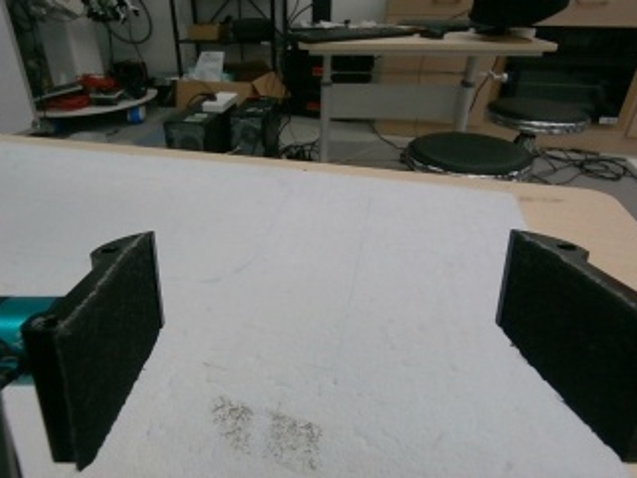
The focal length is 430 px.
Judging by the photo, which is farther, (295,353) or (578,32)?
(578,32)

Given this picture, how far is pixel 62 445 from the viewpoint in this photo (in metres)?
0.064

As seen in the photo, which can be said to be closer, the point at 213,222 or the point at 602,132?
the point at 213,222

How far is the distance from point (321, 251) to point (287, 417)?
0.455ft

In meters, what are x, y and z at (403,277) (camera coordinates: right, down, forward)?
(0.056, 0.026, 0.295)

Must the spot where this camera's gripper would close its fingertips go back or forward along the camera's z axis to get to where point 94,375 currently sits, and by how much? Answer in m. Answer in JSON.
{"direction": "back", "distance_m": 0.044}

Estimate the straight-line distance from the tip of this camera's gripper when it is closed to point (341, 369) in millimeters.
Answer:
129

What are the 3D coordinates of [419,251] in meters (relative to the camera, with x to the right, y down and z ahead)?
(0.072, 0.009, 0.323)

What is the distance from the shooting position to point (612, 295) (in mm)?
75

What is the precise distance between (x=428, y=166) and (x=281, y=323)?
945 millimetres

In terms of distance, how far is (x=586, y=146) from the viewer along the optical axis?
2.483 metres

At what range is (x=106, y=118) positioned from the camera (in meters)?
2.891

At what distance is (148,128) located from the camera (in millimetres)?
2717

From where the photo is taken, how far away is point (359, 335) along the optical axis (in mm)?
247

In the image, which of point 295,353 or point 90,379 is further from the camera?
point 295,353

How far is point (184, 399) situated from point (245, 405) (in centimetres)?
3.0

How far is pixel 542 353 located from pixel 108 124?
3155mm

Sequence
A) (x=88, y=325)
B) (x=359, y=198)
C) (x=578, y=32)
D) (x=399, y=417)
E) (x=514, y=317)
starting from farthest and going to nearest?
1. (x=578, y=32)
2. (x=359, y=198)
3. (x=399, y=417)
4. (x=514, y=317)
5. (x=88, y=325)

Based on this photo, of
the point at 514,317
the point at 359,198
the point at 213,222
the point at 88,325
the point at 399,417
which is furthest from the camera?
the point at 359,198

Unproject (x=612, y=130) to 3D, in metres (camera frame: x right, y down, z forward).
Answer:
(1.560, -0.580, 2.419)

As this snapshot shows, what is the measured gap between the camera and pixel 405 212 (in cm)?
37.6

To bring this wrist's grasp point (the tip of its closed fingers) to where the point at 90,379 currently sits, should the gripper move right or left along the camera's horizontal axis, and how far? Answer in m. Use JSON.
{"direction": "left", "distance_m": 0.037}

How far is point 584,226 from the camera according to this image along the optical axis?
16.26 inches

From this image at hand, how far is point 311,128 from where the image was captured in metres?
2.806

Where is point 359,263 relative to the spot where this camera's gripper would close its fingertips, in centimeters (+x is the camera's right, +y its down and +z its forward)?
(2.8, 1.1, 19.3)

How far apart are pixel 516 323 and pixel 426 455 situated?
115mm

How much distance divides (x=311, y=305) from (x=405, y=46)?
131.2 centimetres
